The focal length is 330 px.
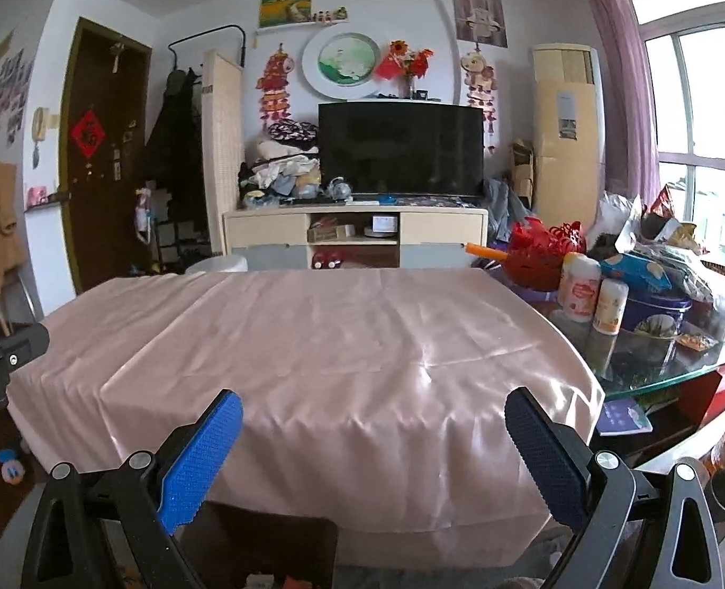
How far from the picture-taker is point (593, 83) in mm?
1262

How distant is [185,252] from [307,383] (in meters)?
2.217

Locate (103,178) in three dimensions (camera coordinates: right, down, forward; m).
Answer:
(-1.987, -0.901, 1.799)

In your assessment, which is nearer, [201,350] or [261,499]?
[261,499]

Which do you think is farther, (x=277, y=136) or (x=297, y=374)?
(x=277, y=136)

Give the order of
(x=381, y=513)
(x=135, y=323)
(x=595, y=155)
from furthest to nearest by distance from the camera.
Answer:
(x=595, y=155) > (x=135, y=323) > (x=381, y=513)

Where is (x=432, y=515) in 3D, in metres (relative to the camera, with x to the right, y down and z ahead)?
(0.076, 0.246, 0.297)

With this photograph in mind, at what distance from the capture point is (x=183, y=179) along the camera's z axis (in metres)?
1.957

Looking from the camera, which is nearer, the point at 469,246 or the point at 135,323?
the point at 135,323

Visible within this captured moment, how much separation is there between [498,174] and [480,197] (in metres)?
0.290

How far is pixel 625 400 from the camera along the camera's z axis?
0.431 metres

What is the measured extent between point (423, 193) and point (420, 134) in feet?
1.304

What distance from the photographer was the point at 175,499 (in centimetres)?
6.1

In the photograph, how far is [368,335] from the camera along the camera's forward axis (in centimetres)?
44.1

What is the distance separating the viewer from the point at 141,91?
179.1cm

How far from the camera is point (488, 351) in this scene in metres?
0.384

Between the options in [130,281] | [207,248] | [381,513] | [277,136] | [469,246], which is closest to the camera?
[381,513]

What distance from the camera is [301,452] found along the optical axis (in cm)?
28.1

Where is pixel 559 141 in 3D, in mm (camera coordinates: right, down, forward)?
(1189, -945, 1568)

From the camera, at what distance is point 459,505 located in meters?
0.292

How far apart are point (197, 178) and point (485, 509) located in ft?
7.696

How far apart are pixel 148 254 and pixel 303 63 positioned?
1.828m

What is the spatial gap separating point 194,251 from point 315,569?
7.475 ft
